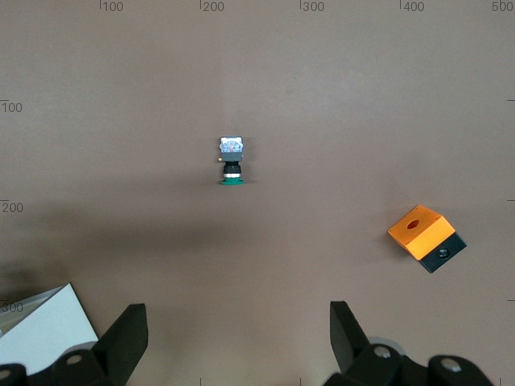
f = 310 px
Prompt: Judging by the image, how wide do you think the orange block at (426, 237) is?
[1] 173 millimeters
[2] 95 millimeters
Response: 2

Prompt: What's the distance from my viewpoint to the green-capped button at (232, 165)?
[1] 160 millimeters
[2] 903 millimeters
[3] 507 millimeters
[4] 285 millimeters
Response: 3

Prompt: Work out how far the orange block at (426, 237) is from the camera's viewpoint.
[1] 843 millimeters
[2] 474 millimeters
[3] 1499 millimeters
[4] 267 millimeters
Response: 2

